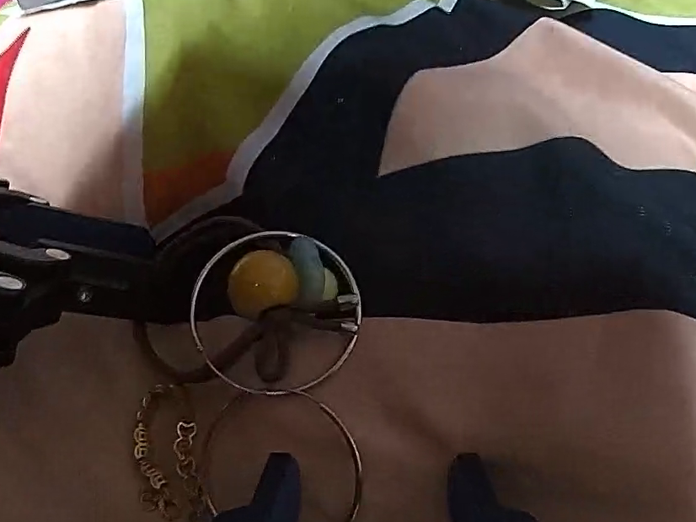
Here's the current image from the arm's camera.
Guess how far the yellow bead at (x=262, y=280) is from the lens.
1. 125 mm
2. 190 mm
1.
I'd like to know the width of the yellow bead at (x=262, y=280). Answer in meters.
0.018 m
